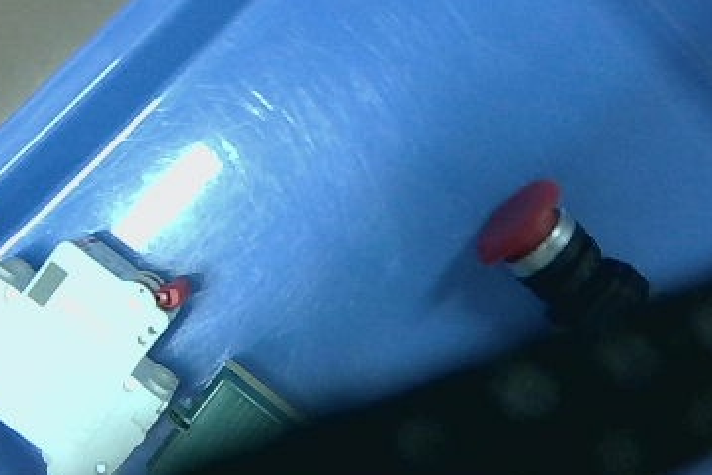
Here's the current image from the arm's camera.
Report the longest visible dimension of the red cap at 523,224. (in metres)
The longest visible dimension of the red cap at 523,224 is 0.04 m.
How far off is the red cap at 523,224 from whoever took this picture (metres)?
The red cap at 523,224 sits 0.30 m from the camera.
